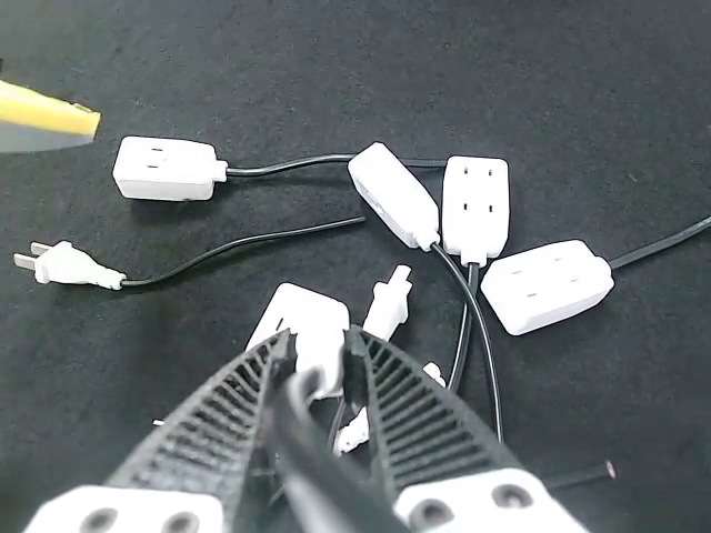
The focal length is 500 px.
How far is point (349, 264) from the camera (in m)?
0.243
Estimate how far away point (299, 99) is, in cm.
30.0
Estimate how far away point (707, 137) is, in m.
0.261
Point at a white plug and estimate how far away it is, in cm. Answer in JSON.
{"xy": [537, 288], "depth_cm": 20.8}
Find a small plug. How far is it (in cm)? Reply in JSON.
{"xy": [60, 263], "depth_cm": 24.3}
